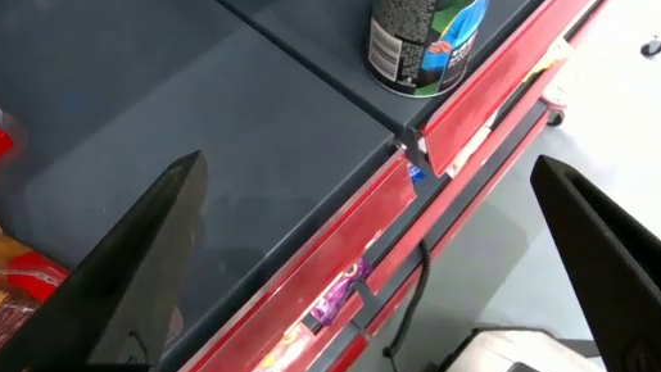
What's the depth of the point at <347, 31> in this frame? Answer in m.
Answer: About 0.297 m.
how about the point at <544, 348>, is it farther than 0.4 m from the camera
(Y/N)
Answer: Y.
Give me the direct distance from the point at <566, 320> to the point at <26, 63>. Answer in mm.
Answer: About 1236 mm.
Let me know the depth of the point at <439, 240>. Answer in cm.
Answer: About 107.9 cm.
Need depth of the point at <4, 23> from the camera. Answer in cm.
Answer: About 30.0 cm.
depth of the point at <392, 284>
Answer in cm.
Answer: About 102.7 cm.
